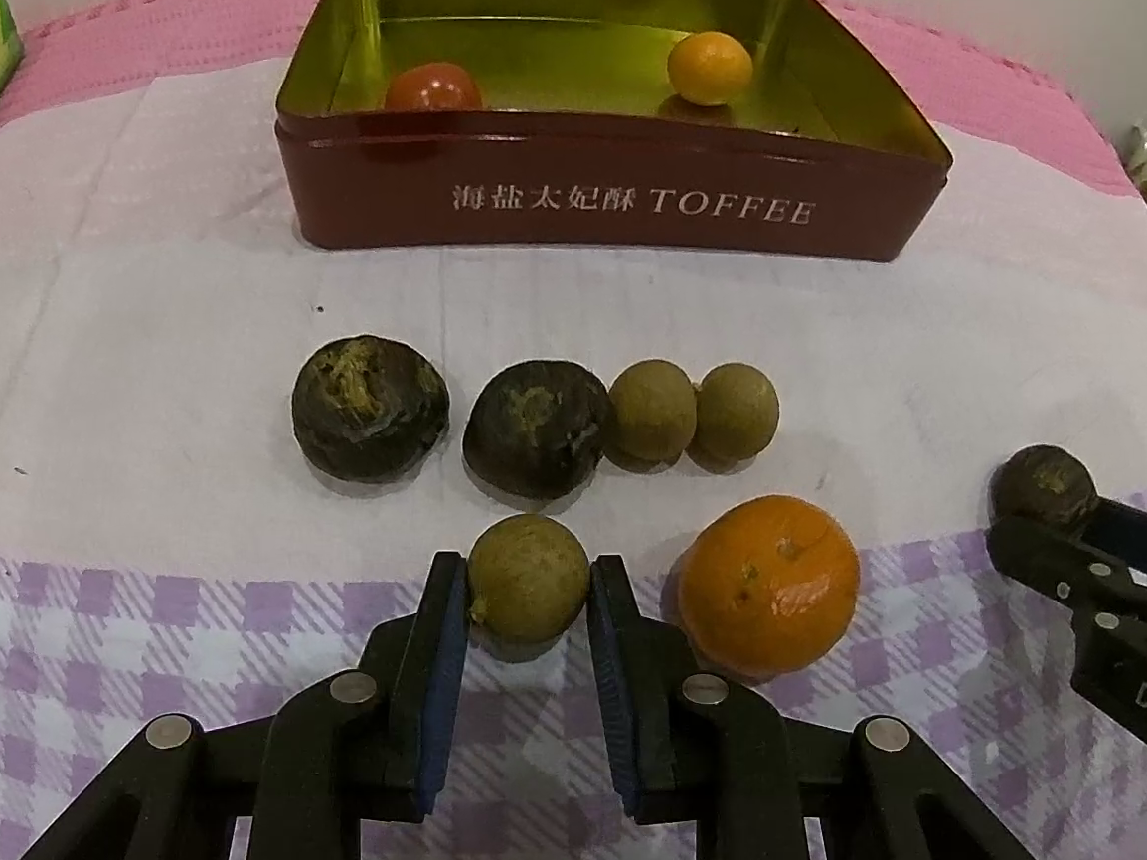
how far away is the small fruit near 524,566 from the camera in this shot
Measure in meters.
~0.110 meters
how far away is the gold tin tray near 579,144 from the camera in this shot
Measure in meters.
~0.160 meters
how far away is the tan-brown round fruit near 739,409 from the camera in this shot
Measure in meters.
~0.146 meters
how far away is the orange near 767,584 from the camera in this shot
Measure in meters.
~0.113 meters
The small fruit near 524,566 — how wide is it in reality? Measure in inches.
~0.9 inches
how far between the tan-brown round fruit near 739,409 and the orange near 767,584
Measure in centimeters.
~4.8 centimeters
